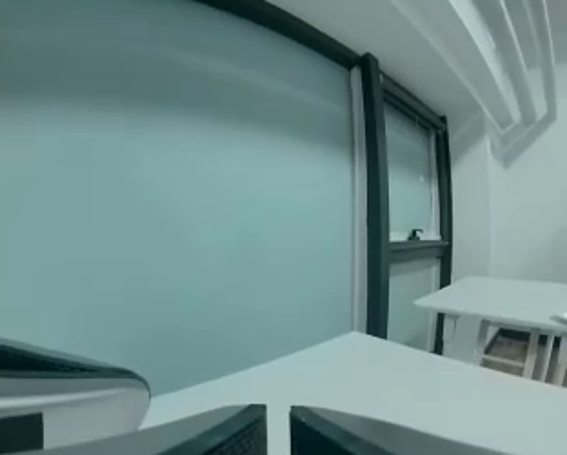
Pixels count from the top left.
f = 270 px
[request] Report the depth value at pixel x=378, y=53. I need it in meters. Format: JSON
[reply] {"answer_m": 1.135}
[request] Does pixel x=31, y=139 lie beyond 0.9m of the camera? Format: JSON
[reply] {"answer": false}
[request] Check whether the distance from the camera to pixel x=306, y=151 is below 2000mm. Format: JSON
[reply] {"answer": true}
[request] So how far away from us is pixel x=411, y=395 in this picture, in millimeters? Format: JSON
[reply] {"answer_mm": 315}
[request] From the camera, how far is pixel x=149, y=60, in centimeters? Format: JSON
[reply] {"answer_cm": 65.9}
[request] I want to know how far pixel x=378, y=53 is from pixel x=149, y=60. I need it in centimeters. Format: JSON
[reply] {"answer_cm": 96.8}
